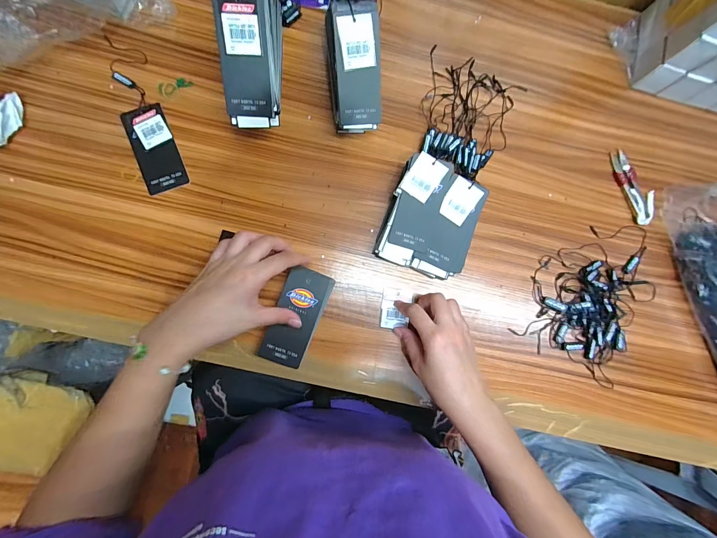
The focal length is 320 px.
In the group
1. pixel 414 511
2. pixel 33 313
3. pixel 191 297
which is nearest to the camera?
pixel 414 511

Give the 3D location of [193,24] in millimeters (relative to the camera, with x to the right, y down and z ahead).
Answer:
(-222, -330, 426)

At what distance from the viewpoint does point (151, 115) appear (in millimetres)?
386

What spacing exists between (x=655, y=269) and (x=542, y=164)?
0.21 m

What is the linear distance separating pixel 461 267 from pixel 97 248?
0.43m

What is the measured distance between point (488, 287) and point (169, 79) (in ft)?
1.58

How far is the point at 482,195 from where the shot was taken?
0.37m

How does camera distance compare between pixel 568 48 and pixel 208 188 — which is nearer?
pixel 208 188

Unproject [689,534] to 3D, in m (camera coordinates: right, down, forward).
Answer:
(0.595, 0.477, 0.566)

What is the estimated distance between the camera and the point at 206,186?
1.266ft

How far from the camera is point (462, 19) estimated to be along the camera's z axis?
439 mm

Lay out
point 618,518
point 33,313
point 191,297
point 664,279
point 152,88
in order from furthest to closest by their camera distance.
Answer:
point 618,518 → point 664,279 → point 152,88 → point 33,313 → point 191,297

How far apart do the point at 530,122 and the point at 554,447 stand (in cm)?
82.0

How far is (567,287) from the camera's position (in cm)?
41.2

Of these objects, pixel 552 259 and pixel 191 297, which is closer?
pixel 191 297

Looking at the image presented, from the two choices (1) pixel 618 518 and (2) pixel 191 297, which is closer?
(2) pixel 191 297

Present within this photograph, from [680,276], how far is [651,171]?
14.5 cm

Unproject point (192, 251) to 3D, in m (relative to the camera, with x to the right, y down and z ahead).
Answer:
(-0.199, -0.021, 0.377)

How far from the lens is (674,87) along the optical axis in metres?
0.43

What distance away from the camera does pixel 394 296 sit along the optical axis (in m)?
0.39

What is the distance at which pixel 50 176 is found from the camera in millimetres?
375

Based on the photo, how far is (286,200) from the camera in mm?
394

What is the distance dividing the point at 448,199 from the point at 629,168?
0.900 ft
